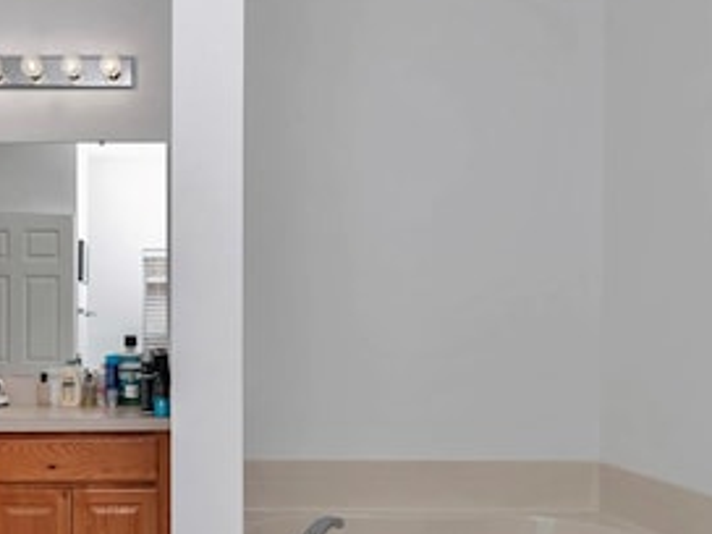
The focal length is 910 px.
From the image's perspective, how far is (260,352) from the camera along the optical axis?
3.16 meters

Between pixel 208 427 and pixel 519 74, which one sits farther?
pixel 519 74

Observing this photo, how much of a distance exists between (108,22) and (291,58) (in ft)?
2.17

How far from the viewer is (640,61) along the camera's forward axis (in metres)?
3.22

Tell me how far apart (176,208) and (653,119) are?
1.72 m

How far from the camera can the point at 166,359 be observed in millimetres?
2960

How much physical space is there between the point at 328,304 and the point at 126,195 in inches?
32.1

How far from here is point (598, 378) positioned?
340cm

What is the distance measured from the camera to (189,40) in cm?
208

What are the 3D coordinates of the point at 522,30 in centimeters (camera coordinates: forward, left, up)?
(341, -56, 82)

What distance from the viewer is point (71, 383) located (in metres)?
3.03

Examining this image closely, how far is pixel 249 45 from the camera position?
126 inches

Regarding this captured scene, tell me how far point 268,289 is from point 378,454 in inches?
27.3

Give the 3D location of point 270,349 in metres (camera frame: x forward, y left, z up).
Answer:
(3.17, 0.30, -0.29)

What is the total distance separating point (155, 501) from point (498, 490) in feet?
4.12

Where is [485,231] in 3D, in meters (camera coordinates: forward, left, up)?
(3.36, -0.44, 0.12)

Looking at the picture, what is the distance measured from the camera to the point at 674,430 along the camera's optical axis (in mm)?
2938

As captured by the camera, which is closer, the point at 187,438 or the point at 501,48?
the point at 187,438

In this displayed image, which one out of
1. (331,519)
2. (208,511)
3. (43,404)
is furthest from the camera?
(43,404)

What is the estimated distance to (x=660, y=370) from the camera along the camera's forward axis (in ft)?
9.91

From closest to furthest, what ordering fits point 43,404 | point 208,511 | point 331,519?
point 208,511 → point 331,519 → point 43,404

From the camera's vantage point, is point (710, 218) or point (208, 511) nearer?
point (208, 511)

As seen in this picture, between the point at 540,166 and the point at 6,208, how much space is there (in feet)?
6.21
